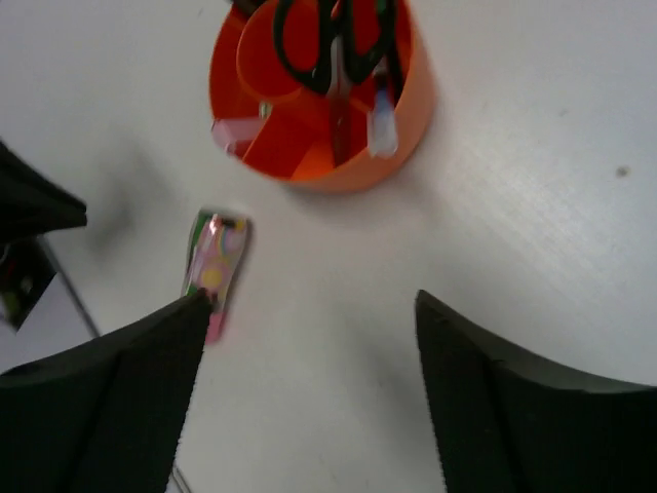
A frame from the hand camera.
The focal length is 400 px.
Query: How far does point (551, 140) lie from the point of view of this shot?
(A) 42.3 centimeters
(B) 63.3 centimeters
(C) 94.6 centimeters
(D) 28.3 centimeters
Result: D
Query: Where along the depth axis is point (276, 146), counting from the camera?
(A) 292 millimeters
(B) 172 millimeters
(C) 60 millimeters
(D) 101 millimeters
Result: A
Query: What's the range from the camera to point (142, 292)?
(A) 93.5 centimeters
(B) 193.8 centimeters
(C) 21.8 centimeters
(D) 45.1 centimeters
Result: D
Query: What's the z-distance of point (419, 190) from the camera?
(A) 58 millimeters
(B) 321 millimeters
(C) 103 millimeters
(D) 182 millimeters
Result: B
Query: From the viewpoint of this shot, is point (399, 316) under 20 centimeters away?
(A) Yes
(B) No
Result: B
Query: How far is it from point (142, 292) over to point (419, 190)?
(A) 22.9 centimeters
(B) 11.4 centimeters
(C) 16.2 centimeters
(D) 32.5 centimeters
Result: D
